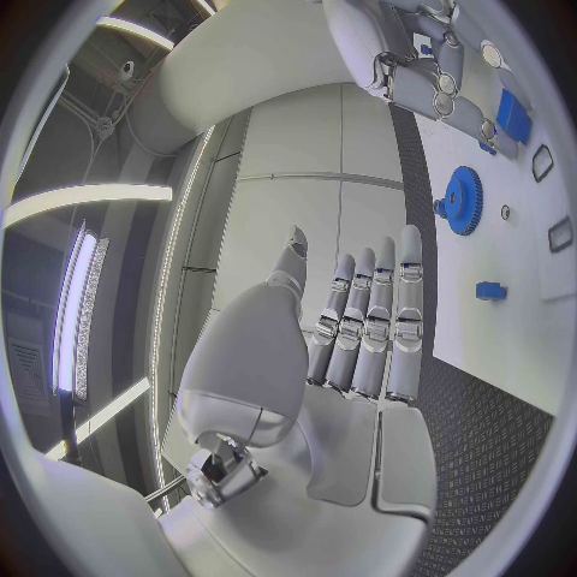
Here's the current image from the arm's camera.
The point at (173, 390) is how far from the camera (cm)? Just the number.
135.6

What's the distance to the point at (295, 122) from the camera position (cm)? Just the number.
94.0

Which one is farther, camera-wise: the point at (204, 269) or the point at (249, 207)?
point at (204, 269)

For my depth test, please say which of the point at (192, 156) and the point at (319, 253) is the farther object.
point at (192, 156)

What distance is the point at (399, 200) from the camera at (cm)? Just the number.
76.9

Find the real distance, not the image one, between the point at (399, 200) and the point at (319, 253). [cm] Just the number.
55.0

